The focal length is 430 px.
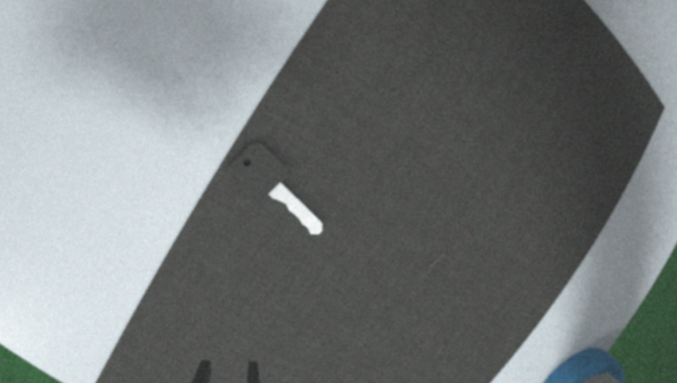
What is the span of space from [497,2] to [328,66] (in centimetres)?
10.6

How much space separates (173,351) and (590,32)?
1.058ft

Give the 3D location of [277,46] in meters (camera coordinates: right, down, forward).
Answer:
(-0.028, -0.072, 0.203)

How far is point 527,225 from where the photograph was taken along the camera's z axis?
0.817 feet

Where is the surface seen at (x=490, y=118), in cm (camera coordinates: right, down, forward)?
(8.6, -4.1, 23.0)

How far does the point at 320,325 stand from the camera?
0.237 m

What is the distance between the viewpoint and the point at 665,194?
272 mm

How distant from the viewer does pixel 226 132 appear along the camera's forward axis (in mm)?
207

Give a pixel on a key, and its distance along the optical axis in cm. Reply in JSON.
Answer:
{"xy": [269, 182], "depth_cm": 21.2}

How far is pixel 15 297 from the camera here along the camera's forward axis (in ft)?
0.659

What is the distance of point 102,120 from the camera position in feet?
0.634

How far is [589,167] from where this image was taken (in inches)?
9.84

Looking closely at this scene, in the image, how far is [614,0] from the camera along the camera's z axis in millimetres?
232
